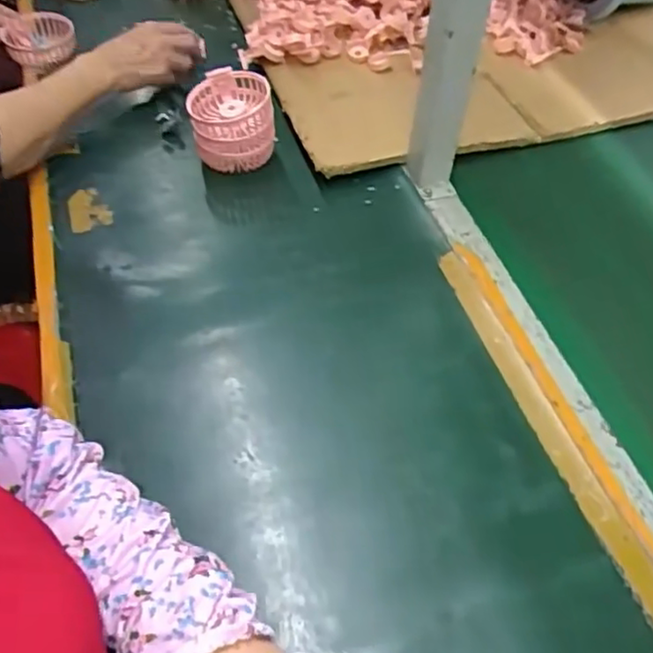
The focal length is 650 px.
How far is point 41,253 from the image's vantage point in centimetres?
60.3

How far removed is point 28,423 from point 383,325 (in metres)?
0.317

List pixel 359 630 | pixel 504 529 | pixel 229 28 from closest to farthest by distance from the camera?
pixel 359 630 → pixel 504 529 → pixel 229 28

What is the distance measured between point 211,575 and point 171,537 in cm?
3.6

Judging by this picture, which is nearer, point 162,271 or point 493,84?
point 162,271

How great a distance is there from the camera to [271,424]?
54.0cm

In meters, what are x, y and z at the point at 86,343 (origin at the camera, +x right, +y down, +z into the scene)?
(-0.212, 0.015, 0.573)

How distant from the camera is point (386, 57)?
2.646ft

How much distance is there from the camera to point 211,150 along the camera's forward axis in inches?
26.63

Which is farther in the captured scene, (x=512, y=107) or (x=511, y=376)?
(x=512, y=107)

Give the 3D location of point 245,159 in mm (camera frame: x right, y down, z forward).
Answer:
(-88, -180, 695)

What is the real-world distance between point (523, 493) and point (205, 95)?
1.638 feet

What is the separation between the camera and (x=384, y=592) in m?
0.461

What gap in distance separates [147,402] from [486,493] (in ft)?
0.919

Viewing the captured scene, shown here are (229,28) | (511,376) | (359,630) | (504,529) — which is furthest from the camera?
(229,28)

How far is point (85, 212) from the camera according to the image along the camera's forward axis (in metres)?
0.647

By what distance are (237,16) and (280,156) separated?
28.0 cm

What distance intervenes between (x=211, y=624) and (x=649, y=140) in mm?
740

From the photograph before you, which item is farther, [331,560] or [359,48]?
[359,48]

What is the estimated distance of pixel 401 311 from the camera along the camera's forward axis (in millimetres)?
617

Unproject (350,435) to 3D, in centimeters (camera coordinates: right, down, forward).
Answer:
(1.9, 8.9, 53.6)

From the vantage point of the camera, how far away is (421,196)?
697 mm

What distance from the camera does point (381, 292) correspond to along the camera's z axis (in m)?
0.627
